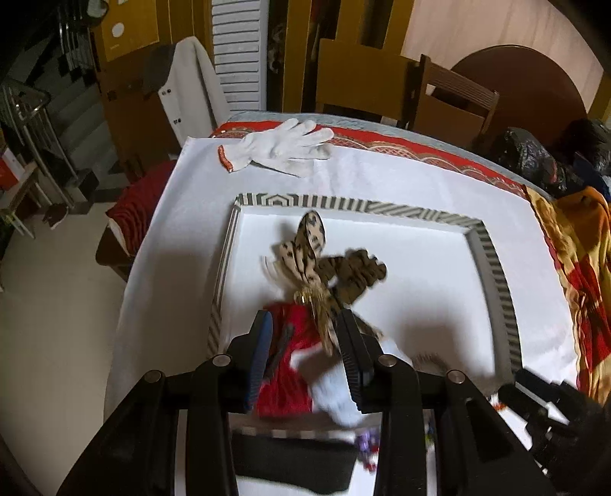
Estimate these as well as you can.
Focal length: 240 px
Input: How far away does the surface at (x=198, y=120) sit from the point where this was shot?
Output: About 65.4 cm from the camera.
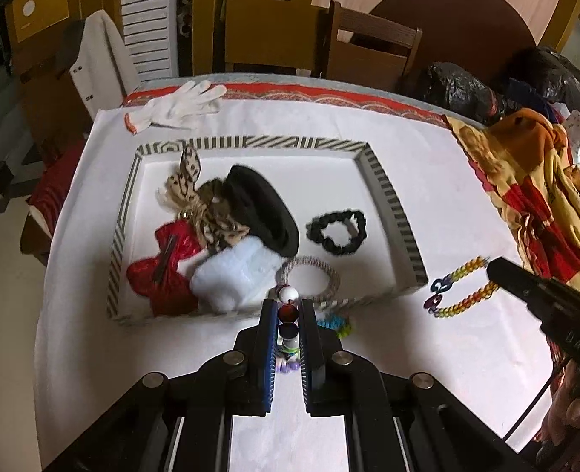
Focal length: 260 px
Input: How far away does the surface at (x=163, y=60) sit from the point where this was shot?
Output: About 77.1 cm from the camera.
